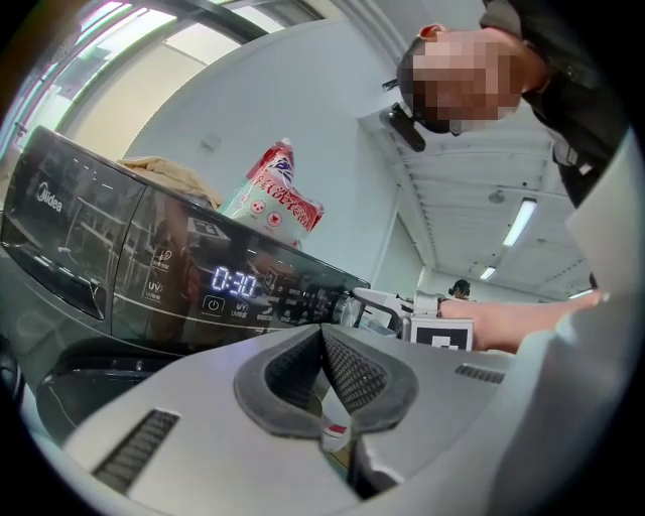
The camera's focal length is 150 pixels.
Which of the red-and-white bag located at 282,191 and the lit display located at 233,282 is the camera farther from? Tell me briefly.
The red-and-white bag is the more distant one.

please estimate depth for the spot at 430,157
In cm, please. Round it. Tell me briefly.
Somewhere near 151 centimetres.

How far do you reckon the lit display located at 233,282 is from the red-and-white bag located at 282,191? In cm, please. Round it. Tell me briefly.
I get 18 centimetres.

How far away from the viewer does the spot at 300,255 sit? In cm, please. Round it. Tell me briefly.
I'd estimate 17 centimetres.

